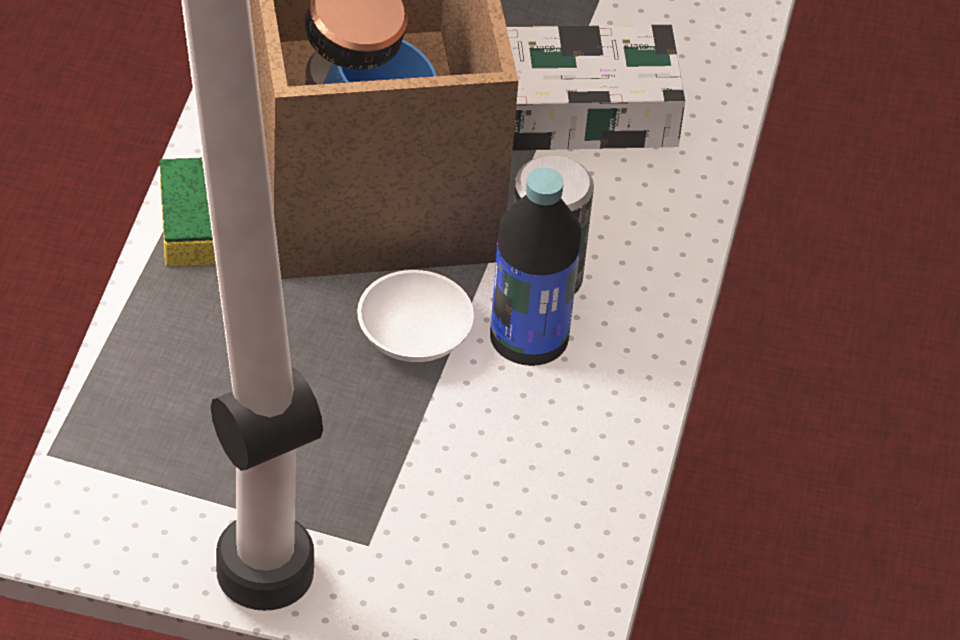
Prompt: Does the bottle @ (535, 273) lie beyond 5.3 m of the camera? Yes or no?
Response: No.

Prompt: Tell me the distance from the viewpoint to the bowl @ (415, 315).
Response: 2.77 m.

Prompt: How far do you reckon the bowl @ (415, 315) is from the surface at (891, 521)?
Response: 0.99 m.

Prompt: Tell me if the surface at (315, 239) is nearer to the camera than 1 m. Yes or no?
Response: No.

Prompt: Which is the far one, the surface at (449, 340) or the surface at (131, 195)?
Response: The surface at (131, 195).

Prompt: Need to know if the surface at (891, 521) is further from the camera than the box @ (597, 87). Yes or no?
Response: Yes.

